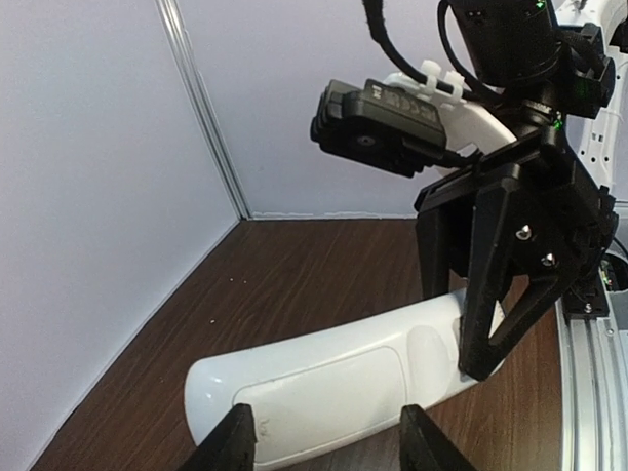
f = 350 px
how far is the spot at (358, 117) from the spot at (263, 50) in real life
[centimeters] 65.1
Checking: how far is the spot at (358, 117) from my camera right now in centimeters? 12.3
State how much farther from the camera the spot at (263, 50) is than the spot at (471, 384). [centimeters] 53.1
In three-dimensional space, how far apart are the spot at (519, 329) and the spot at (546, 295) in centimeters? 2.1
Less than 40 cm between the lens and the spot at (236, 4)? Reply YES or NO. NO
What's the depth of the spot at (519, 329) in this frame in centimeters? 12.7
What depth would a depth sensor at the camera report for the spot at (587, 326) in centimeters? 35.1
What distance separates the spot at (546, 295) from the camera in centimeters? 12.9
